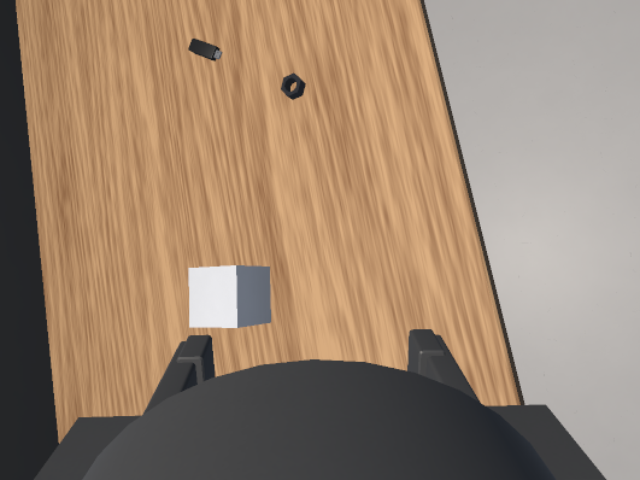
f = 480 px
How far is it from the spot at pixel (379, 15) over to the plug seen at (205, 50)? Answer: Approx. 18.7 cm
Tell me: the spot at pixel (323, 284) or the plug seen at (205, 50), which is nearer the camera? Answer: The spot at pixel (323, 284)
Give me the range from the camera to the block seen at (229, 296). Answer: Approx. 40.5 cm
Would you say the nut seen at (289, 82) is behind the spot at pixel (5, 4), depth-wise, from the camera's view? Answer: No
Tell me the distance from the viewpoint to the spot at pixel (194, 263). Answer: Approx. 49.2 cm
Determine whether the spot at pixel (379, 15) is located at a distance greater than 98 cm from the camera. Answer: No
